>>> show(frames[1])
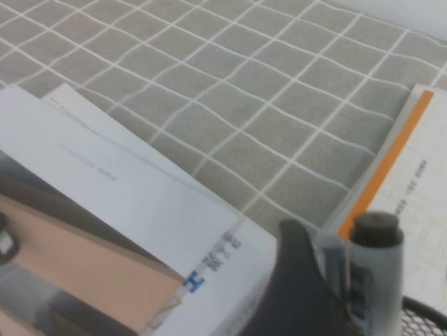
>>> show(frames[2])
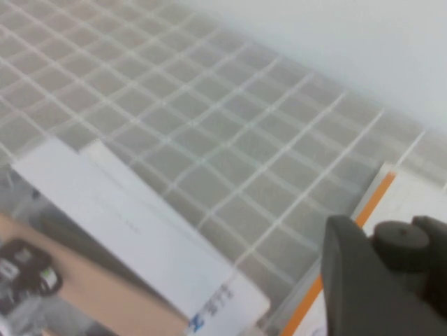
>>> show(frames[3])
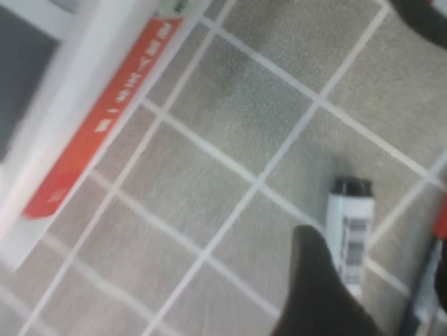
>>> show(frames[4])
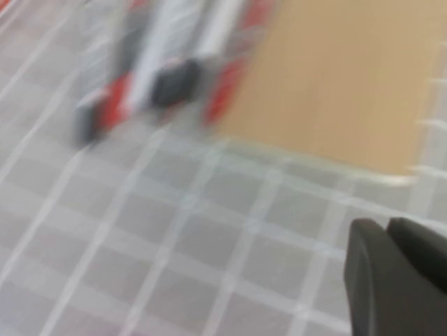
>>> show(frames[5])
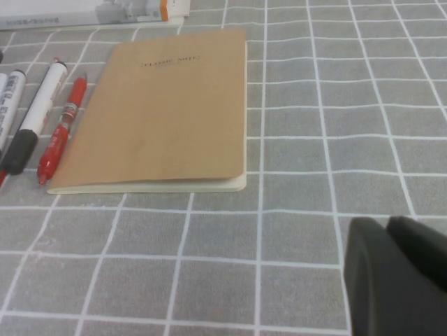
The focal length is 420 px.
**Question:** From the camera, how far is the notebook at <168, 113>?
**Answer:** 13.3 in

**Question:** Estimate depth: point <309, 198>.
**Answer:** 11.0 in

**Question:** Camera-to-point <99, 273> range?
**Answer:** 9.9 in

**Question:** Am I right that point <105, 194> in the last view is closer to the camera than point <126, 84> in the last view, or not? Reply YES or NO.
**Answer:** YES

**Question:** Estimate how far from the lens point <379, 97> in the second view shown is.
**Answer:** 19.0 in

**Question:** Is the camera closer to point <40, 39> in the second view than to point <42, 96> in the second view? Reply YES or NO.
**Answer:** NO

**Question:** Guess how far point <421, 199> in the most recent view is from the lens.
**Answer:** 10.6 in

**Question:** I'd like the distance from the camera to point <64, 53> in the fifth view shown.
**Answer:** 17.2 in

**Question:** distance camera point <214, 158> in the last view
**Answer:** 11.6 in

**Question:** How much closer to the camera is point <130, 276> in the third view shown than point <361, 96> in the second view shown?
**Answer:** 11.8 in

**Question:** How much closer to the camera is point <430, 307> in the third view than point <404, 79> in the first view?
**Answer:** 7.5 in

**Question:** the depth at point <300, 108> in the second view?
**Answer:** 18.6 in

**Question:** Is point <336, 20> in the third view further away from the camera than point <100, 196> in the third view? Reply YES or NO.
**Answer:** NO

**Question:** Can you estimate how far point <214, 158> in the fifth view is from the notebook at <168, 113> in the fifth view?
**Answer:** 2.7 in

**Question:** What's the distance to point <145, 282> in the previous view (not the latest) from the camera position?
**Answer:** 10.7 in

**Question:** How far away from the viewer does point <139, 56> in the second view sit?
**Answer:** 20.8 in

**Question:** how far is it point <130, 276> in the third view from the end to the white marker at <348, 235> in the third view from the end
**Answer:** 3.8 in

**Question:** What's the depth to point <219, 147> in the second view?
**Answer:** 16.8 in

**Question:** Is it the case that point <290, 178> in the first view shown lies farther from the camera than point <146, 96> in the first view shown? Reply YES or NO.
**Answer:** NO

